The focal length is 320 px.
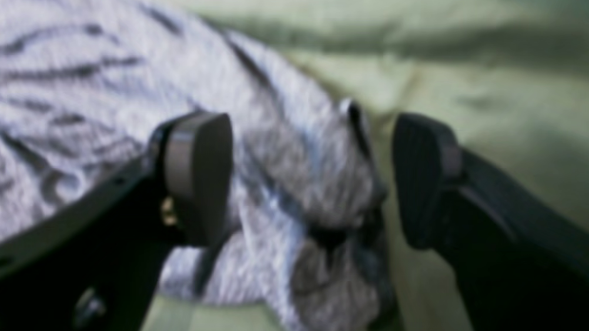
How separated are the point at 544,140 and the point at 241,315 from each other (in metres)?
0.16

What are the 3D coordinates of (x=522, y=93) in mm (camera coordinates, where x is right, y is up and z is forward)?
(104, 33, 140)

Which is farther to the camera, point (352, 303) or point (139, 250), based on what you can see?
point (352, 303)

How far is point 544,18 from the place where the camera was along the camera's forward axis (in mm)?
139

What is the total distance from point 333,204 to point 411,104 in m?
0.06

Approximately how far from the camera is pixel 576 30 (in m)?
0.14

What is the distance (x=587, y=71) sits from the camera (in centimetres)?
13.3

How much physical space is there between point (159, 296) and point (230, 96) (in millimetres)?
115

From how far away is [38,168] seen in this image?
0.21 m

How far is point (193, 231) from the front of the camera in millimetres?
90

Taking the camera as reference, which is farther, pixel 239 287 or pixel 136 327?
pixel 239 287

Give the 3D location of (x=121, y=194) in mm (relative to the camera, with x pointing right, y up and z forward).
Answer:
(-38, -6, 73)

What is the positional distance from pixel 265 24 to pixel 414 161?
5.12 inches

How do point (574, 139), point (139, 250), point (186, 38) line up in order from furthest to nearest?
point (186, 38), point (574, 139), point (139, 250)

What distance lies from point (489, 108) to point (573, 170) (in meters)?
0.04

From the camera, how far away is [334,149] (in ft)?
0.45

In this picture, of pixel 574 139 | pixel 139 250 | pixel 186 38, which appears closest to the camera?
pixel 139 250

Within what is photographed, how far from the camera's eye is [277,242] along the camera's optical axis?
149mm

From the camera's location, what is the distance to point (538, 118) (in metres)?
0.14

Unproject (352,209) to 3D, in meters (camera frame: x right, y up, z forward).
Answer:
(0.025, -0.019, 0.139)

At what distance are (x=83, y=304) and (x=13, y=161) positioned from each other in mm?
206

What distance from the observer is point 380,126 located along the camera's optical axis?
15.7 cm
